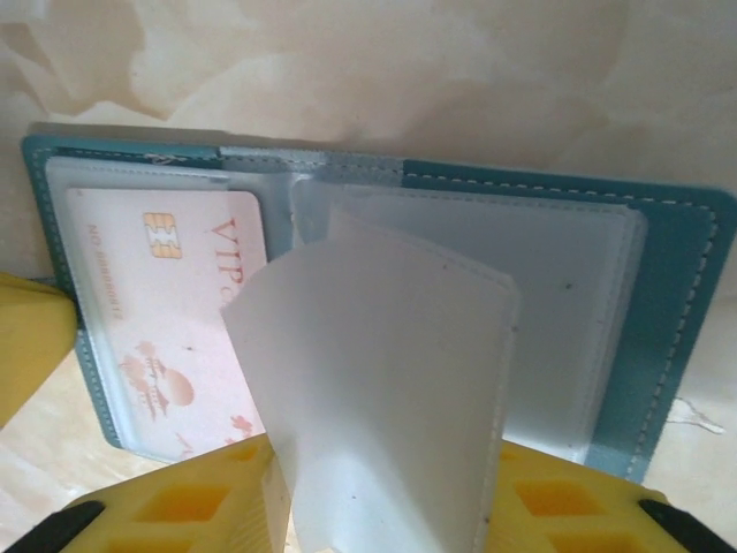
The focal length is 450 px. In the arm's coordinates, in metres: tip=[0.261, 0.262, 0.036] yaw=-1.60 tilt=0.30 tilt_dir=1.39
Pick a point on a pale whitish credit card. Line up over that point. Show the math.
Pale whitish credit card: at (169, 254)
Going straight down, the gripper lands at: (401, 378)
Gap right in the image: about -0.056 m
Gap up in the image: about 0.031 m
Image right, in the arm's axes = (cos(yaw), sin(yaw)) = (cos(-1.60), sin(-1.60)) = (-0.029, -1.000)
Image up, in the arm's axes = (-sin(yaw), cos(yaw)) = (1.000, -0.029)
Move = gap right * image right + gap up * image up = -0.056 * (-0.029, -1.000) + 0.031 * (1.000, -0.029) = (0.033, 0.055) m
Goal = tip + move = (0.261, 0.262) + (0.033, 0.055) = (0.294, 0.317) m
Length of the move = sqrt(0.033^2 + 0.055^2) = 0.064 m
Lined up before moving (within 0.02 m)? 0.064 >= 0.02, so no
